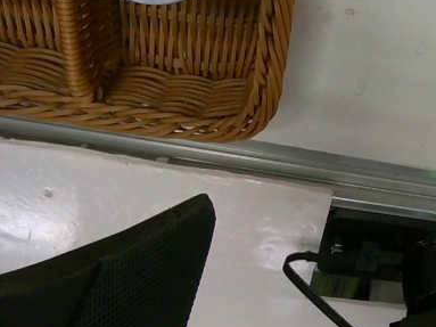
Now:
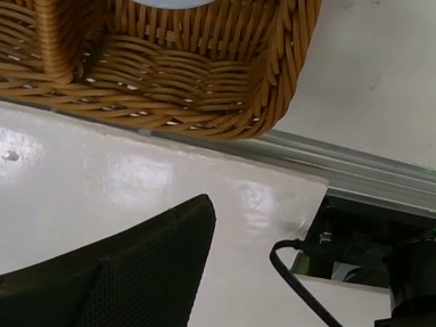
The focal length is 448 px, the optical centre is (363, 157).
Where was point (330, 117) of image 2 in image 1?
[326, 127]
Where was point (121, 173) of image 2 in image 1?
[143, 201]
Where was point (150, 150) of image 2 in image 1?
[167, 176]
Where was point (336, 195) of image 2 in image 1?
[342, 206]
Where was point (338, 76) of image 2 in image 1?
[327, 86]
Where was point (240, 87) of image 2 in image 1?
[238, 97]
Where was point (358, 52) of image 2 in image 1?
[341, 61]
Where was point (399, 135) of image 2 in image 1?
[391, 137]
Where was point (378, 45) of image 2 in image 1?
[359, 52]
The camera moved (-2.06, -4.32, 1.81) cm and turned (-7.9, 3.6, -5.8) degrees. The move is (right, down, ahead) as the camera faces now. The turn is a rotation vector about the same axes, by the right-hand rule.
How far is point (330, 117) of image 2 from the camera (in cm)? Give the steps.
In image 1: (326, 127)
Lens distortion: small
With the camera's turn undone = (326, 127) rotated by (7.9, -3.6, 5.8) degrees = (303, 58)
Parallax in y = 58 − 117 = -59 px
Pixels from centre = 58 − 157 = -99 px
Depth = (focal length × move down − pixels from centre × move ahead) / parallax = (448 × (-4.32) − (-99) × 1.81) / (-59) = (-1935.36 − (-179.19)) / (-59) = -1756.17 / (-59) = 29.8 cm
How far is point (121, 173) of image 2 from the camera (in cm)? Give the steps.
In image 1: (143, 201)
Lens distortion: small
With the camera's turn undone = (143, 201) rotated by (7.9, -3.6, 5.8) degrees = (107, 115)
Parallax in y = 115 − 173 = -58 px
Pixels from centre = 115 − 157 = -42 px
Depth = (focal length × move down − pixels from centre × move ahead) / parallax = (448 × (-4.32) − (-42) × 1.81) / (-58) = (-1935.36 − (-76.02)) / (-58) = -1859.34 / (-58) = 32.1 cm
